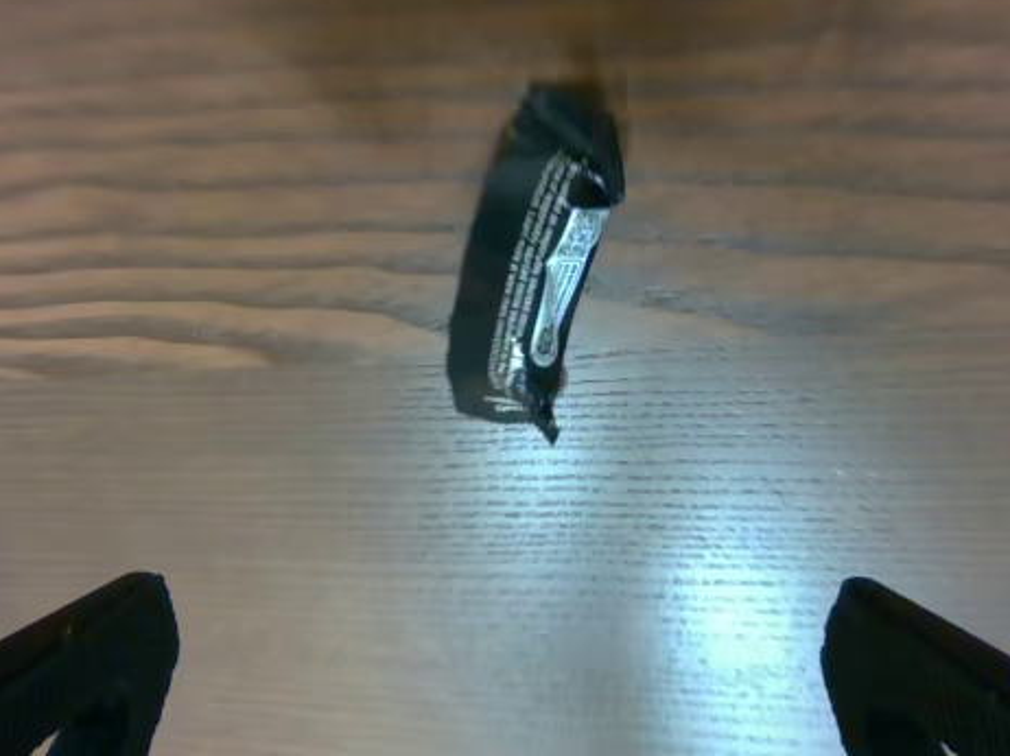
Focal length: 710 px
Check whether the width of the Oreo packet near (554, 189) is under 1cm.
No.
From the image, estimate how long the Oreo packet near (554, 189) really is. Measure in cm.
Probably 8.4cm.
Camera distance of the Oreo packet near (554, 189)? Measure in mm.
It's 153mm away.
